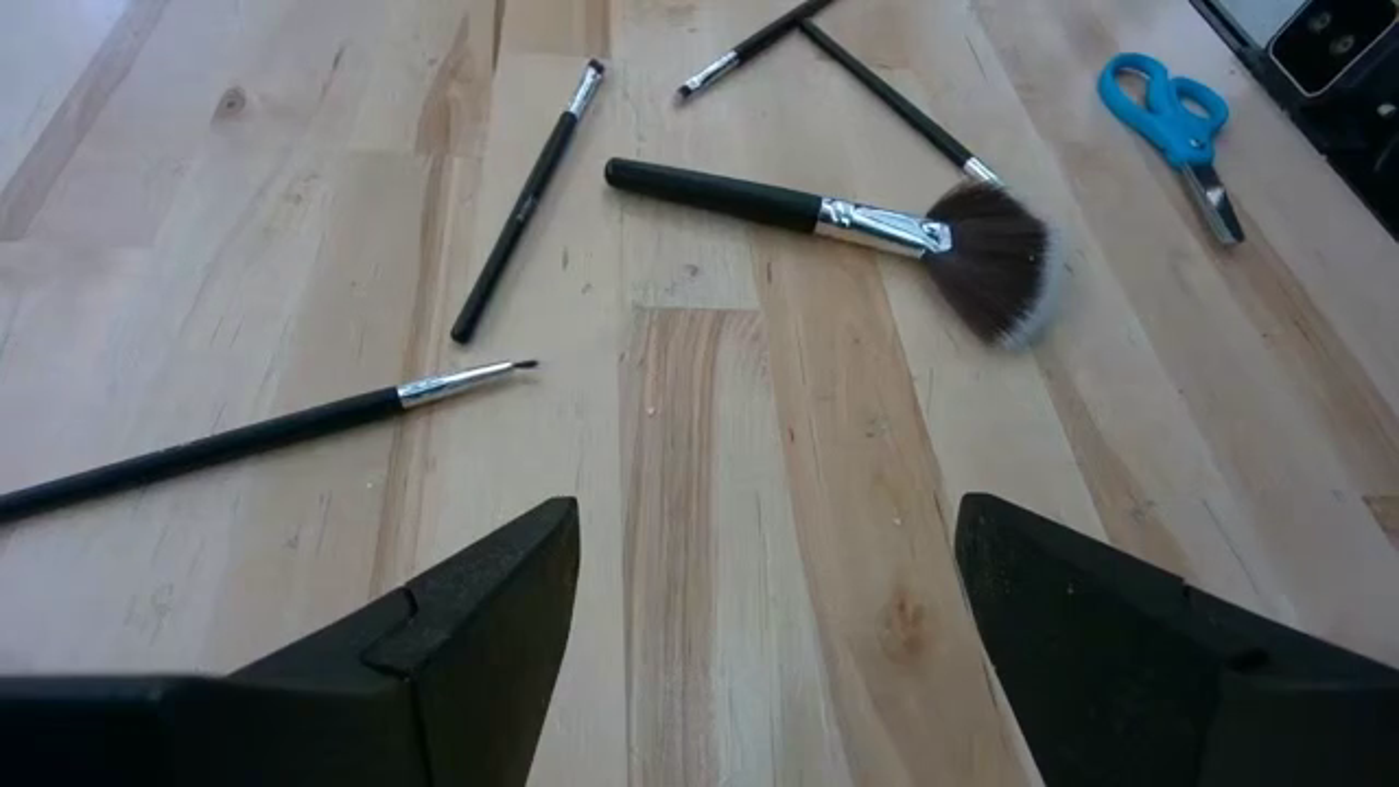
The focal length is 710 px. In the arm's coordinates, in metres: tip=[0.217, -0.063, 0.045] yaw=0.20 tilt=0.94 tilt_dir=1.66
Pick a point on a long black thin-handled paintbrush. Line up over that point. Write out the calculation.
Long black thin-handled paintbrush: at (556, 145)
Going straight down, the gripper lands at: (712, 631)
Gap right in the picture ≈ -0.053 m
Gap up in the picture ≈ 0.157 m
Picture right, in the arm's axes = (cos(yaw), sin(yaw)) = (cos(0.20), sin(0.20)) = (0.980, 0.199)
Picture up, in the arm's axes = (-sin(yaw), cos(yaw)) = (-0.199, 0.980)
Move = gap right * picture right + gap up * picture up = -0.053 * (0.980, 0.199) + 0.157 * (-0.199, 0.980) = (-0.083, 0.143) m
New position = tip + move = (0.217, -0.063) + (-0.083, 0.143) = (0.134, 0.080) m
Length of the move = sqrt((-0.083)^2 + 0.143^2) = 0.165 m
Already lined up (within 0.02 m)? 0.165 >= 0.02, so no
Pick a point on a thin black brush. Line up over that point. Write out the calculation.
Thin black brush: at (949, 145)
Going straight down, the gripper lands at: (712, 631)
Gap right in the picture ≈ 0.092 m
Gap up in the picture ≈ 0.185 m
Picture right, in the arm's axes = (cos(yaw), sin(yaw)) = (cos(0.20), sin(0.20)) = (0.980, 0.199)
Picture up, in the arm's axes = (-sin(yaw), cos(yaw)) = (-0.199, 0.980)
Move = gap right * picture right + gap up * picture up = 0.092 * (0.980, 0.199) + 0.185 * (-0.199, 0.980) = (0.053, 0.200) m
New position = tip + move = (0.217, -0.063) + (0.053, 0.200) = (0.270, 0.137) m
Length of the move = sqrt(0.053^2 + 0.200^2) = 0.207 m
Already lined up (within 0.02 m)? 0.207 >= 0.02, so no
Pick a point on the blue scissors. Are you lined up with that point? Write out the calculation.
Blue scissors: at (1177, 130)
Going straight down, the gripper lands at: (712, 631)
Gap right in the picture ≈ 0.196 m
Gap up in the picture ≈ 0.211 m
Picture right, in the arm's axes = (cos(yaw), sin(yaw)) = (cos(0.20), sin(0.20)) = (0.980, 0.199)
Picture up, in the arm's axes = (-sin(yaw), cos(yaw)) = (-0.199, 0.980)
Move = gap right * picture right + gap up * picture up = 0.196 * (0.980, 0.199) + 0.211 * (-0.199, 0.980) = (0.150, 0.246) m
New position = tip + move = (0.217, -0.063) + (0.150, 0.246) = (0.367, 0.183) m
Length of the move = sqrt(0.150^2 + 0.246^2) = 0.288 m
Lined up (within 0.02 m)? 0.288 >= 0.02, so no
